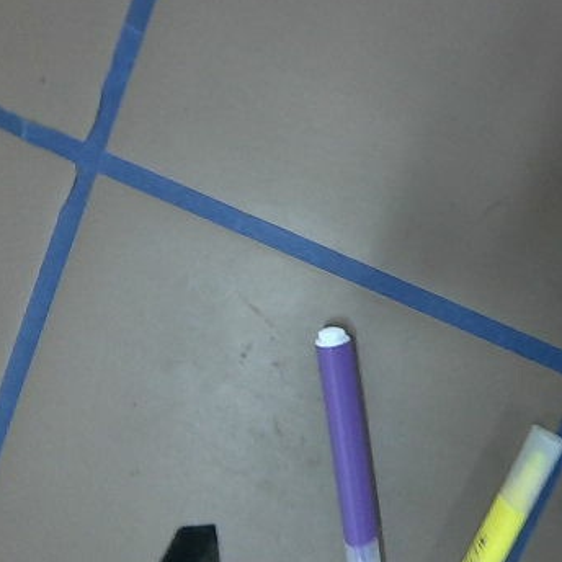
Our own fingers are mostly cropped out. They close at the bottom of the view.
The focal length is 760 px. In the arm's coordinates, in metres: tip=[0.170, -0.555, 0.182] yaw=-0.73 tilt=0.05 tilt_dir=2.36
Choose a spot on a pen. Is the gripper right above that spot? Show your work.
Pen: at (337, 358)
Going straight down, the gripper lands at: (436, 350)
Offset right in the picture ≈ -0.043 m
Offset up in the picture ≈ 0.000 m
Picture right, in the arm's axes = (cos(yaw), sin(yaw)) = (cos(-0.73), sin(-0.73)) = (0.745, -0.667)
Picture up, in the arm's axes = (-sin(yaw), cos(yaw)) = (0.667, 0.745)
Move = offset right · picture right + offset up · picture up = -0.043 · (0.745, -0.667) + 0.000 · (0.667, 0.745) = (-0.032, 0.029) m
Goal = tip + move = (0.170, -0.555) + (-0.032, 0.029) = (0.138, -0.526) m
Distance to move = √((-0.032)² + 0.029²) = 0.043 m
Lined up (within 0.02 m)? 0.043 ≥ 0.02, so no
